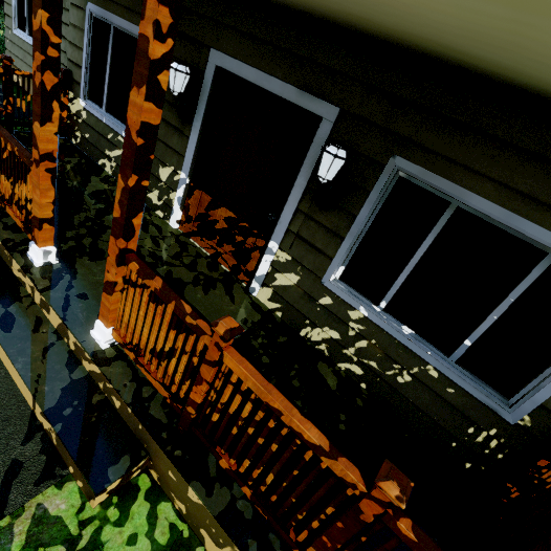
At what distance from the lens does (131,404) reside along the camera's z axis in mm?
2442

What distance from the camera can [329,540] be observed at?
5.89ft

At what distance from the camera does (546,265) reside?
2490 millimetres

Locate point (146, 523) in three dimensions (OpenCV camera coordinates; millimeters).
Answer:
(-879, 1676, 2248)

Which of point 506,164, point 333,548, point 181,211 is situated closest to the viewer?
point 333,548

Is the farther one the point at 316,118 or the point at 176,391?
the point at 316,118

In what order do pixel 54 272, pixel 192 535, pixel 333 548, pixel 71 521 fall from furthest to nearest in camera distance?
1. pixel 54 272
2. pixel 192 535
3. pixel 71 521
4. pixel 333 548

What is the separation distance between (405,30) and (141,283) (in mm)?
2339

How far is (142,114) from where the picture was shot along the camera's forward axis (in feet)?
5.99

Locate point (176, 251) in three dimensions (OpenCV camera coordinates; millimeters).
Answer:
(-1278, -303, 4255)

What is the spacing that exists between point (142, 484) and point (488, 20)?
10.8 feet

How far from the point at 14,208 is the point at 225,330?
3.03 metres

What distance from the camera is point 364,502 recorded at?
1601mm

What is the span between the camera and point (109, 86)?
16.1ft

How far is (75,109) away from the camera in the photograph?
546 centimetres

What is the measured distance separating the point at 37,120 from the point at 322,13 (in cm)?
237

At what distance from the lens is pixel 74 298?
3.03 meters

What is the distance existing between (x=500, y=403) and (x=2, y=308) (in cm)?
435

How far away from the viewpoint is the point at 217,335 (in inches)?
76.0

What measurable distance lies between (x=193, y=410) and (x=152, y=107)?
1.90 meters

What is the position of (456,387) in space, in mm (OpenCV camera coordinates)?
(1589, 985, 3027)

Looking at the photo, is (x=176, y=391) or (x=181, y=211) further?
(x=181, y=211)

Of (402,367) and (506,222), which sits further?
(402,367)
